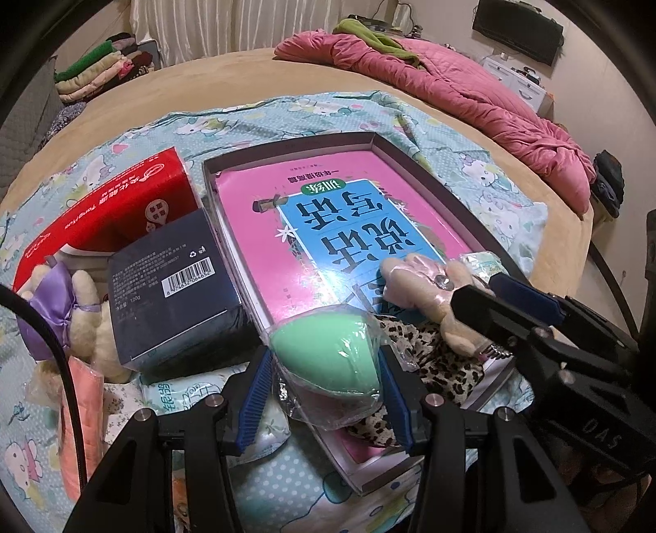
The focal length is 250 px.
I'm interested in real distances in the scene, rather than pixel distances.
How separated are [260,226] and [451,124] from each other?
0.581 m

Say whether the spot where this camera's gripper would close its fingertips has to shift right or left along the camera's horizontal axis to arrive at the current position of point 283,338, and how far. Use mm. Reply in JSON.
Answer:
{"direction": "left", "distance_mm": 19}

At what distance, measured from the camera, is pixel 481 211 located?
27.1cm

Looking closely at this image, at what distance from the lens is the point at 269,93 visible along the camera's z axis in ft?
1.456

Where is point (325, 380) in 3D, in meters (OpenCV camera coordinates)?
(0.000, 0.040, 0.101)

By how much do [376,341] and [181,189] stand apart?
0.476ft

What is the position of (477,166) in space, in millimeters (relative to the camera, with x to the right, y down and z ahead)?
(269, -213, 348)

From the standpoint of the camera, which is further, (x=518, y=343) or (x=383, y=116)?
(x=383, y=116)

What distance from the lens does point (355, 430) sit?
0.130 m

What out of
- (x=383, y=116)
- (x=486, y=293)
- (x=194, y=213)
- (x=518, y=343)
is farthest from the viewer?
(x=383, y=116)

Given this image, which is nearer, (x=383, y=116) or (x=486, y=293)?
(x=486, y=293)

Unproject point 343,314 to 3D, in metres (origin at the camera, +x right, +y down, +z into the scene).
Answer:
(0.008, 0.013, 0.114)

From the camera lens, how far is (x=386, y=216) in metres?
0.241

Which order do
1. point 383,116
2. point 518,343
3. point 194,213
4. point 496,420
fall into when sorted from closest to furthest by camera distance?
1. point 496,420
2. point 518,343
3. point 194,213
4. point 383,116

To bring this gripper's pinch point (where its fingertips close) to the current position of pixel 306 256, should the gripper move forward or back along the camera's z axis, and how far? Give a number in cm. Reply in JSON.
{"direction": "forward", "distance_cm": 7.2}

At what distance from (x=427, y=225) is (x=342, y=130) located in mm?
228

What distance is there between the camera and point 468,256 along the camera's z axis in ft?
0.638

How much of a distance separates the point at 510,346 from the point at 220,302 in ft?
0.438

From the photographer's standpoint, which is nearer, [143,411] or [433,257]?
[143,411]

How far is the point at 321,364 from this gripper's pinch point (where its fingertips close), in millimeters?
29

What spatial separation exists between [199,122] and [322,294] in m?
0.402

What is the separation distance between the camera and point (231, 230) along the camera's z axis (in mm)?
208

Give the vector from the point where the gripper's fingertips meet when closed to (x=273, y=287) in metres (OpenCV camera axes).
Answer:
(-0.039, -0.034, 0.055)

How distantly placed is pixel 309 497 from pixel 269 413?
2.47 inches

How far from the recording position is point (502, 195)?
1.033 ft

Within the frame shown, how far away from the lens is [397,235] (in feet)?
0.751

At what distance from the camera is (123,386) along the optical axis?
0.118 m
